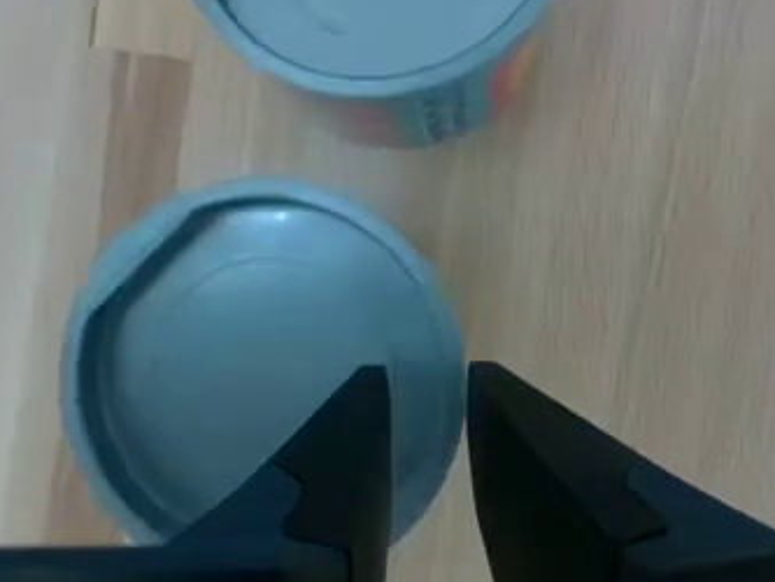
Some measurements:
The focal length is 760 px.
Under 2 cm from my fingertips to the lid seen at (259, 292)? Yes or no?
Answer: no
